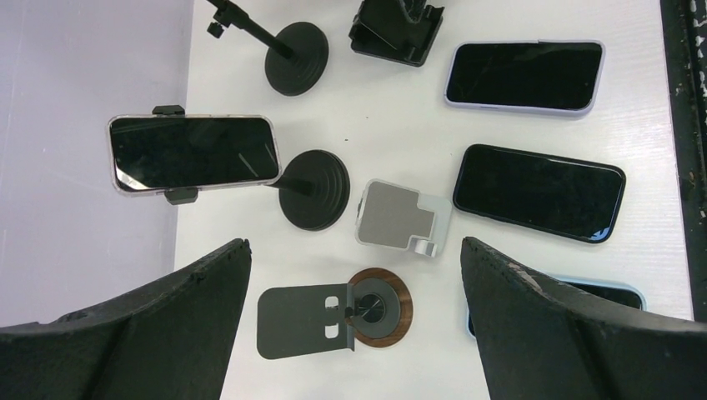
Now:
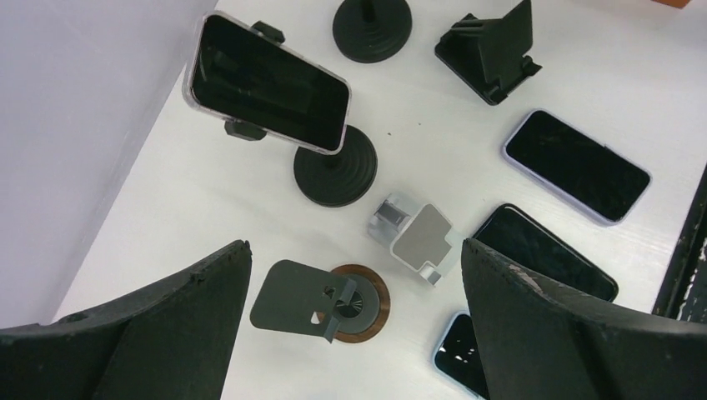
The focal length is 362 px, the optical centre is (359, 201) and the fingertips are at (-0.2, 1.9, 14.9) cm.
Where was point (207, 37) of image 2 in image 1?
[115, 139]
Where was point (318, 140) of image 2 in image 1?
[254, 175]
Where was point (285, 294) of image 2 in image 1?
[286, 319]
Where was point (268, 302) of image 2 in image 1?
[271, 331]
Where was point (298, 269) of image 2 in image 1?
[287, 293]
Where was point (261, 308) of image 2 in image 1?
[266, 339]
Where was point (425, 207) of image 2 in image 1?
[372, 186]
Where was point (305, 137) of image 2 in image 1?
[239, 178]
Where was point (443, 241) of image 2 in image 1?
[419, 210]
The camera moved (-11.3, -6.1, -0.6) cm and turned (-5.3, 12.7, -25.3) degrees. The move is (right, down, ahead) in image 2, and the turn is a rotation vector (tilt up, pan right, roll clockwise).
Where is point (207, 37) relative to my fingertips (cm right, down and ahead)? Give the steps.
Match in image 1: (115, 139)
Lens distortion: small
With the camera's turn undone = (115, 139) rotated by (5.3, -12.7, 25.3) degrees = (40, -54)
Shift in x = 40 - 207 = -167 px
Pixels from centre = 40 - 359 = -319 px
Depth = (focal length * move right - pixels from centre * move ahead) / shift = (362 * (-11.3) - (-319) * (-0.6)) / (-167) = (-4090.6 - 191.4) / (-167) = -4282 / (-167) = 25.6 cm
Right of the camera: about -10.9 cm
Down from the camera: about -11.7 cm
From the fingertips = (right, down, depth) - fingertips = (-10.9, -11.7, 25.6) - (-0.2, 1.9, 14.9) = (-10.7, -13.6, 10.7) cm
Would closing now pinch that exact spot? no
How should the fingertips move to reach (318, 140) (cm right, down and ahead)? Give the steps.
Match in image 1: (254, 175)
Lens distortion: small
With the camera's turn undone = (254, 175) rotated by (5.3, -12.7, 25.3) degrees = (192, 72)
Shift in x = 192 - 318 = -126 px
Pixels from centre = 192 - 359 = -167 px
Depth = (focal length * move right - pixels from centre * move ahead) / shift = (362 * (-11.3) - (-167) * (-0.6)) / (-126) = (-4090.6 - 100.2) / (-126) = -4190.8 / (-126) = 33.3 cm
Right of the camera = (x - centre x) * depth / focal length = (318 - 359) * 33.3 / 362 = -3.8 cm
Down from the camera = (y - centre y) * depth / focal length = (140 - 201) * 33.3 / 362 = -5.6 cm
From the fingertips = (right, down, depth) - fingertips = (-3.8, -5.6, 33.3) - (-0.2, 1.9, 14.9) = (-3.6, -7.5, 18.4) cm
Would closing now pinch that exact spot? no
